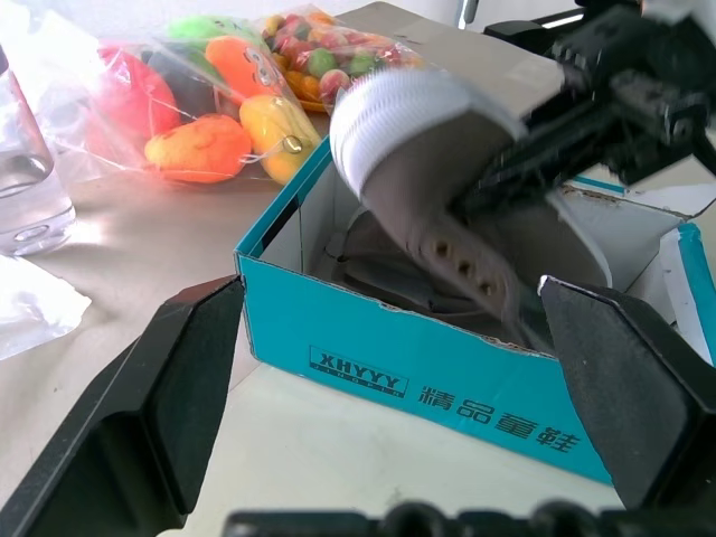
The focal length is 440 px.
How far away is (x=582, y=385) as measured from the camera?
8.5 centimetres

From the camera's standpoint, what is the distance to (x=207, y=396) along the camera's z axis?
78mm

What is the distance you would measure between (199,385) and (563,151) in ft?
0.499

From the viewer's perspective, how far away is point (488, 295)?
0.644 feet

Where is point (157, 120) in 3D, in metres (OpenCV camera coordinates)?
(-0.155, -0.116, 0.337)

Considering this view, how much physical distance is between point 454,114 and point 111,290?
0.247m

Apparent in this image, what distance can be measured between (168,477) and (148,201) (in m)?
0.334

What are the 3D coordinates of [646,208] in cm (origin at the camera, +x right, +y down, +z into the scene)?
(16.1, -3.5, 24.4)

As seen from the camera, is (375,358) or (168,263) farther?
(168,263)

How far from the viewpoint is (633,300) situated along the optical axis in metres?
0.078

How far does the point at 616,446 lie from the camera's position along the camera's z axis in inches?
2.92

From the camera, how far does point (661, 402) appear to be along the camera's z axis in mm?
64

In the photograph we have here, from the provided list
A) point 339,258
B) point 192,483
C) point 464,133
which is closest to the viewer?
point 192,483

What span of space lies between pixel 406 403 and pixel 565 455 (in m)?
0.083

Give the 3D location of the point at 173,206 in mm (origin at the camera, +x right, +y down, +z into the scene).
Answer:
(-148, -52, 353)

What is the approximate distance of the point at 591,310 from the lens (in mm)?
83

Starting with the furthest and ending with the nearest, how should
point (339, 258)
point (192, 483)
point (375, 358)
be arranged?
point (339, 258) → point (375, 358) → point (192, 483)

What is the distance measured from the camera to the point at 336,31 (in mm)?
495

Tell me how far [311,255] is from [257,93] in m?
0.163

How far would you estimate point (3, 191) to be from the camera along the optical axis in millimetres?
286

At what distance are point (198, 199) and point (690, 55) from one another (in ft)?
1.067

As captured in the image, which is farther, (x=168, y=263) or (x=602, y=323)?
(x=168, y=263)

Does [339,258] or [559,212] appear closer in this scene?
[559,212]
